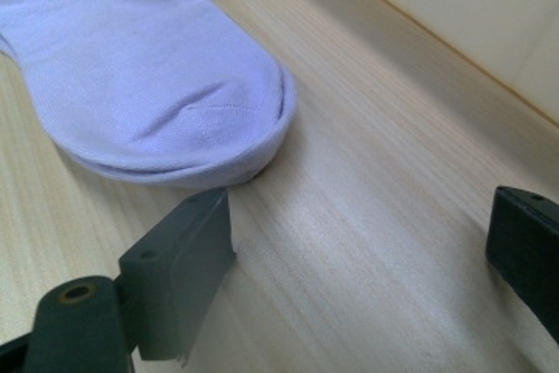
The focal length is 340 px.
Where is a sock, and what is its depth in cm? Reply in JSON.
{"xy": [163, 95], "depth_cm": 12.7}
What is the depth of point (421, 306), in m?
0.096
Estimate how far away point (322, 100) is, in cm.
13.3
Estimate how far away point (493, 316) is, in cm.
9.4
